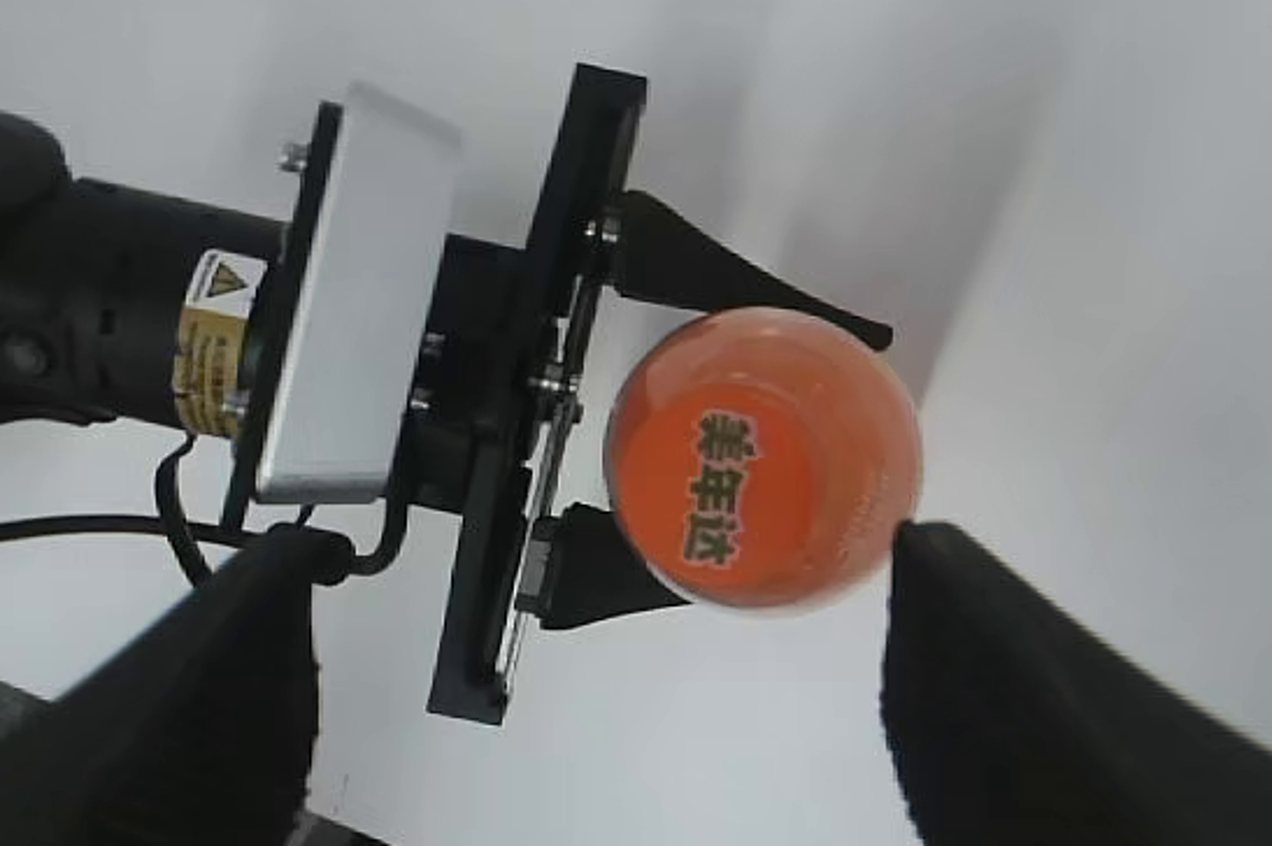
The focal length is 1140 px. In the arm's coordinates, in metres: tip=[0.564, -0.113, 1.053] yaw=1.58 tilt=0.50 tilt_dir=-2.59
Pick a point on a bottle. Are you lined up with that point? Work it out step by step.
Bottle: pixel (761, 442)
Spot straight below the gripper: (685, 550)
Error right in the picture ≈ 0.011 m
Error up in the picture ≈ 0.016 m
Picture right, in the arm's axes = (cos(yaw), sin(yaw)) = (cos(1.58), sin(1.58)) = (-0.009, 1.000)
Picture up, in the arm's axes = (-sin(yaw), cos(yaw)) = (-1.000, -0.009)
Move = error right × picture right + error up × picture up = 0.011 × (-0.009, 1.000) + 0.016 × (-1.000, -0.009) = (-0.016, 0.011) m
Goal = tip + move = (0.564, -0.113) + (-0.016, 0.011) = (0.548, -0.102) m
Length of the move = √((-0.016)² + 0.011²) = 0.019 m
Lined up (within 0.02 m)? 0.019 < 0.02, so yes
